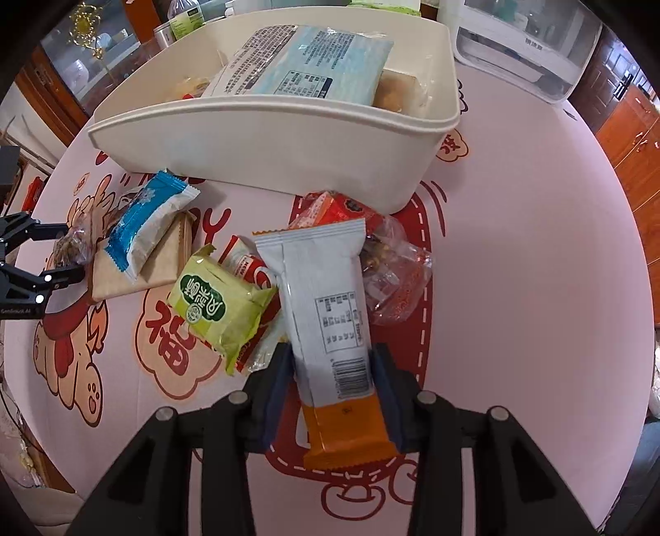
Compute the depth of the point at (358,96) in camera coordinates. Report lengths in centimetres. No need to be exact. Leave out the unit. 12
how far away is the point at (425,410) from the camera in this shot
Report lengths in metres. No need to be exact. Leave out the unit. 0.07
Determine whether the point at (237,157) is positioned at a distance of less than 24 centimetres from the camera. Yes
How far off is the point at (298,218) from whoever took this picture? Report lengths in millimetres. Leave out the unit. 142
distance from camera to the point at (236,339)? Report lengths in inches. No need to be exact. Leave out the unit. 4
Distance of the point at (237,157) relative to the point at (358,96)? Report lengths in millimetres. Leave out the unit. 83
